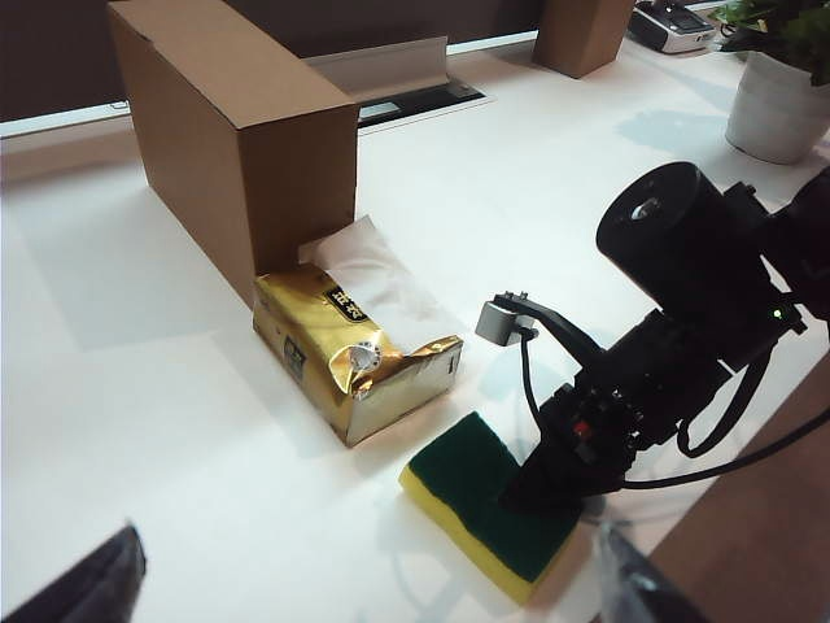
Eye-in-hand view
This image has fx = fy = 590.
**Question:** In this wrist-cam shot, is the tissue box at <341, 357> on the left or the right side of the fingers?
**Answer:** left

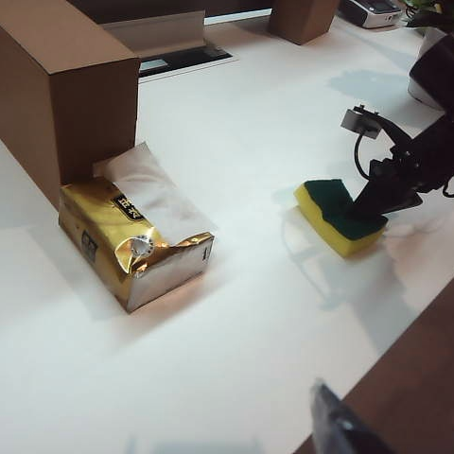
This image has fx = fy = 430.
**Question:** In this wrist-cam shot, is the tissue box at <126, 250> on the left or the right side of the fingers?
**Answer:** left

